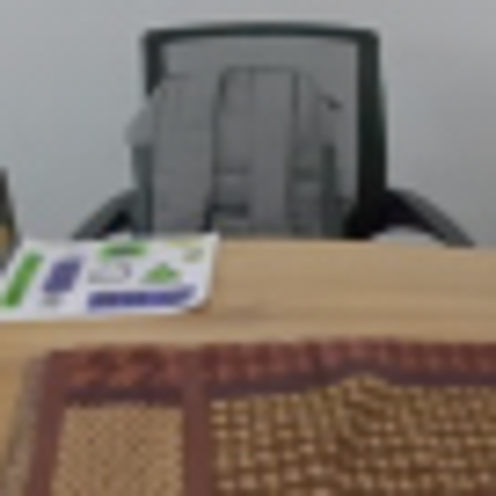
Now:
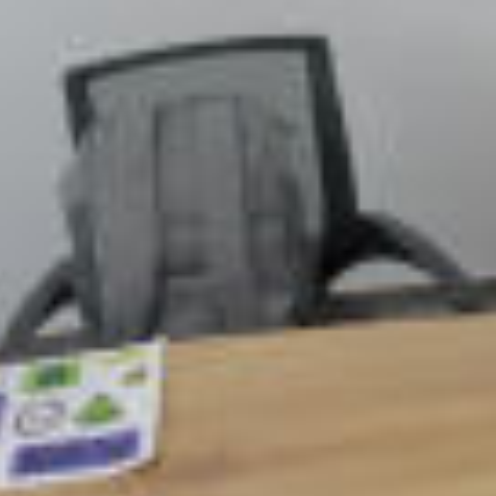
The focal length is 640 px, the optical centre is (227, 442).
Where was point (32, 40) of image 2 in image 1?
[110, 4]
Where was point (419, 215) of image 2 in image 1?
[445, 210]
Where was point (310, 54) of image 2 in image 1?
[361, 46]
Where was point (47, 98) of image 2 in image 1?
[121, 59]
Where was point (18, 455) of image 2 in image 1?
[92, 298]
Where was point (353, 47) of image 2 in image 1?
[402, 48]
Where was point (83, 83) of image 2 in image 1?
[158, 45]
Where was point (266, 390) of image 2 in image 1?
[296, 274]
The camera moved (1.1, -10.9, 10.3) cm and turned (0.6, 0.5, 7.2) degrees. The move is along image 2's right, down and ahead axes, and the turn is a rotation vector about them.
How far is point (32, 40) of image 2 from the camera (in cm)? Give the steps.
Match in image 1: (110, 4)
Lens distortion: too large to triangulate
Estimated depth ≈ 120.4 cm
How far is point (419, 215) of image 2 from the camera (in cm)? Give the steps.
Match in image 1: (445, 210)
Lens distortion: too large to triangulate
Estimated depth ≈ 157.5 cm
